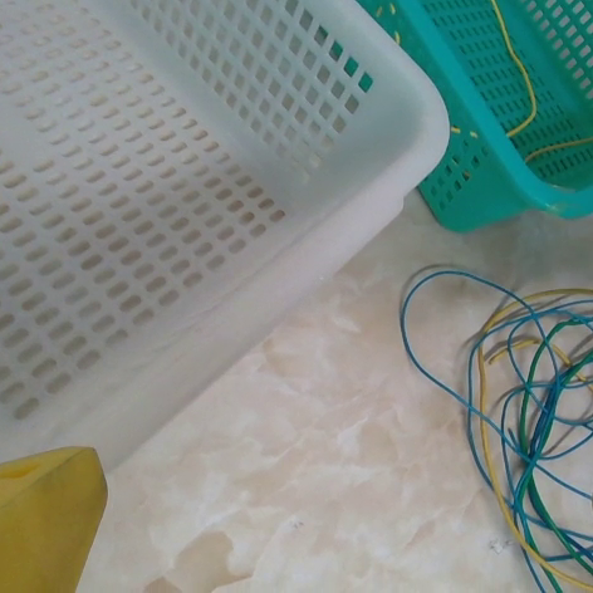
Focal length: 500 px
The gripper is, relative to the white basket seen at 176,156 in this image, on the right.
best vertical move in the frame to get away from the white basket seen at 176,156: down
